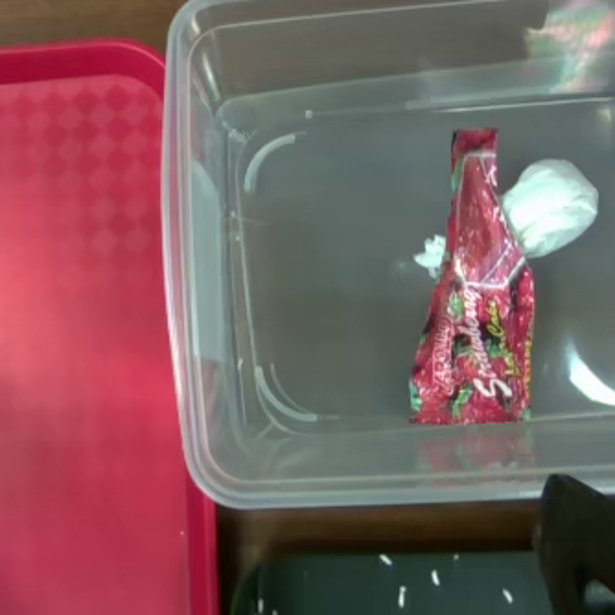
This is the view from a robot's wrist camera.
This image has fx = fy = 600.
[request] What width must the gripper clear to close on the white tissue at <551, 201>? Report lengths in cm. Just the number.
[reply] 4.1
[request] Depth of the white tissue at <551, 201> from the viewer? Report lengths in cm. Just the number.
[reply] 26.7
